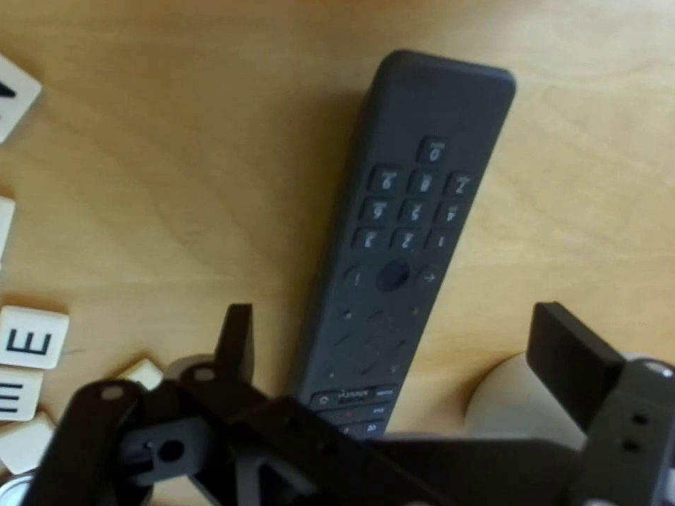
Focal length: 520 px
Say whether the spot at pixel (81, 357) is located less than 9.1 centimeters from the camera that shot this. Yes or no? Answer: no
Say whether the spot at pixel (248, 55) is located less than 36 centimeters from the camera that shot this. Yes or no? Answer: yes
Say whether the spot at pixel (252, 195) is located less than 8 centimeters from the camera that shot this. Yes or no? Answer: no
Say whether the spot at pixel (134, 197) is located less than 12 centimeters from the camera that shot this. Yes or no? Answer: no
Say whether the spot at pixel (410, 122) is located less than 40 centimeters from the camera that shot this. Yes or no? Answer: yes
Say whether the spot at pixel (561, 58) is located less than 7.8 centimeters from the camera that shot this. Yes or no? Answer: no
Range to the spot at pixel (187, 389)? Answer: Approximately 10.7 centimeters.
